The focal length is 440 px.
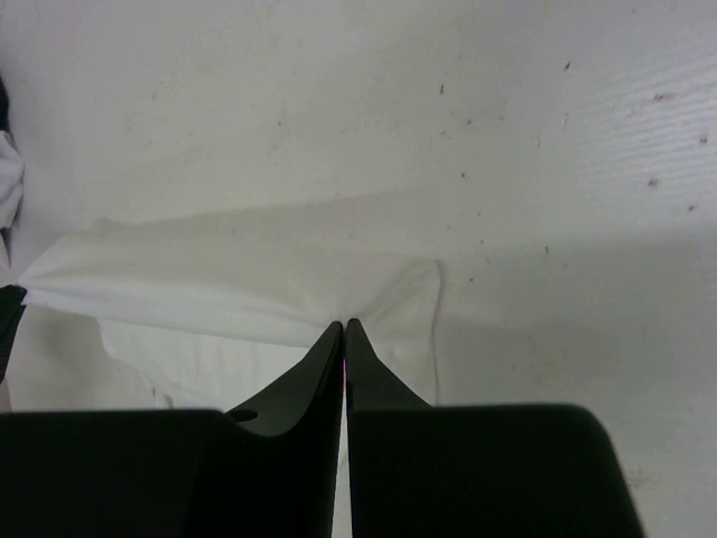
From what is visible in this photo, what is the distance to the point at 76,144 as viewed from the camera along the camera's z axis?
0.407m

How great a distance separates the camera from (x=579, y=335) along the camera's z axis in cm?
17.7

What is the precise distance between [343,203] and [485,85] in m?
0.091

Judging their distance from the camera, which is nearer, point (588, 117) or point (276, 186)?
point (588, 117)

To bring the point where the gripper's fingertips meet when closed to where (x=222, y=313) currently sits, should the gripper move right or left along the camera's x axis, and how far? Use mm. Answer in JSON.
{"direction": "left", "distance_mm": 89}

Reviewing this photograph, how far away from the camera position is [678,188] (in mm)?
153

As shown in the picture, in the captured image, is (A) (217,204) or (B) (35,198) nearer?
(A) (217,204)

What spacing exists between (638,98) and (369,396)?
5.86 inches

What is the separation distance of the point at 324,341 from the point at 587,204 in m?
0.118

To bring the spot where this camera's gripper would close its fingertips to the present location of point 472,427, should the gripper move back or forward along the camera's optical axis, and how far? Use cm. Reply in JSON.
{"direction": "back", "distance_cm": 11.6}

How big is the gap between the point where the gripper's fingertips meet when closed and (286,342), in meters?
0.131

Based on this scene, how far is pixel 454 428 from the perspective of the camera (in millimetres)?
33

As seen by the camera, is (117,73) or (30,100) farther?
(30,100)

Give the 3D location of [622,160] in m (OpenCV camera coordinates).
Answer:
(0.097, -0.041, 0.161)

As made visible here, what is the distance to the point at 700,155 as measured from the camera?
14.8cm

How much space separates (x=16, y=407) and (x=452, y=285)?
2.217 ft

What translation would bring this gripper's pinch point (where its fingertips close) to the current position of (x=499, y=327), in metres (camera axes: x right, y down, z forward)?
(0.067, 0.005, 0.047)

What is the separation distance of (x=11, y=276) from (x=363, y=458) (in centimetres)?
68.2

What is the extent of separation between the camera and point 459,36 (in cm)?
19.0

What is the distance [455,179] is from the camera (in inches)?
7.86

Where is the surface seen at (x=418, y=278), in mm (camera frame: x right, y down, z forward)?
(28, 3, 215)

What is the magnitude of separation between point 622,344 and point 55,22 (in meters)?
0.519

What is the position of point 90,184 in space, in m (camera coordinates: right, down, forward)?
(-0.248, -0.081, 0.401)

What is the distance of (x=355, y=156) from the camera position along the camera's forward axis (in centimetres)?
22.9

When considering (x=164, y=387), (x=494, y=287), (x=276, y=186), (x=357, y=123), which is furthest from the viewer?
(x=164, y=387)

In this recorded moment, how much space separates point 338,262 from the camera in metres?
0.243

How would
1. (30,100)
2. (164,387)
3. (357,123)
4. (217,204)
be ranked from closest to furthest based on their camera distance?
(357,123) → (217,204) → (164,387) → (30,100)
